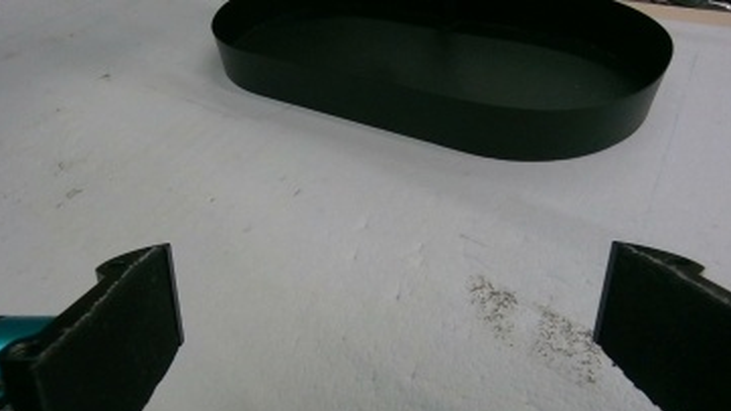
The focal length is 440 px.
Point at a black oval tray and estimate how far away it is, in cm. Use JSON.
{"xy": [505, 79], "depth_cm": 27.4}
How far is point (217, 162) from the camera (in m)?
0.25
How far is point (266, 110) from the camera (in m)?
0.28
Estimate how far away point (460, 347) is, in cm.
15.6
